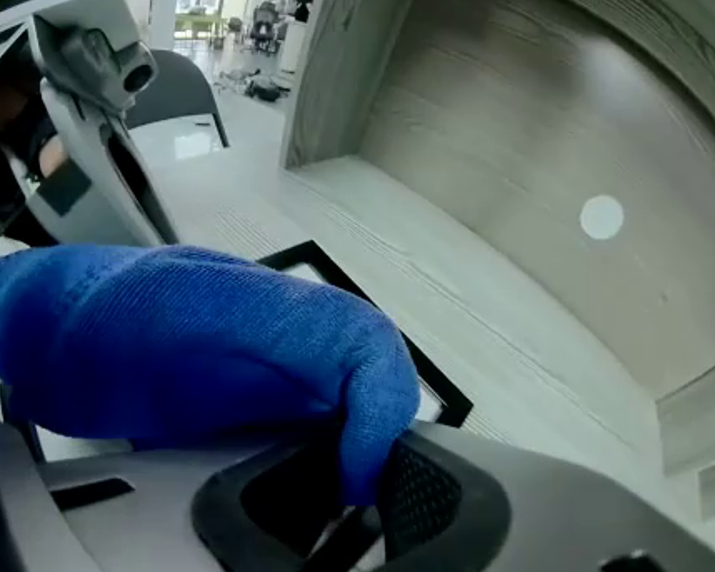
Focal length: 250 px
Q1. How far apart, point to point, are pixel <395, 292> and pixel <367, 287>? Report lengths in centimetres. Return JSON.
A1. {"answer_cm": 2.3}

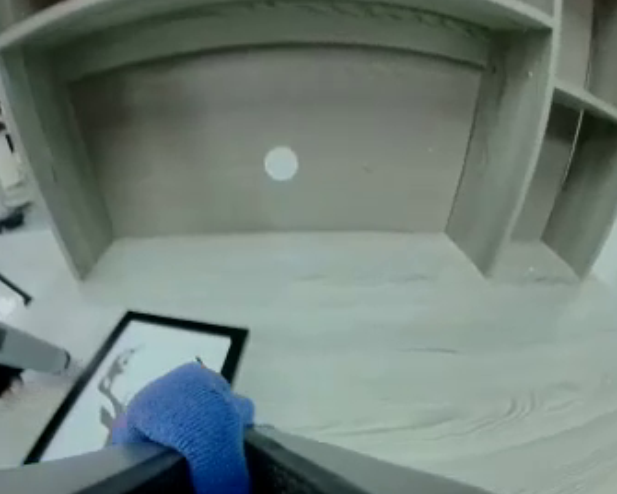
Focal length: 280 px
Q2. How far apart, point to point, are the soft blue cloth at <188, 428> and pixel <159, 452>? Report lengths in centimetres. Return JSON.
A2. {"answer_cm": 1.3}

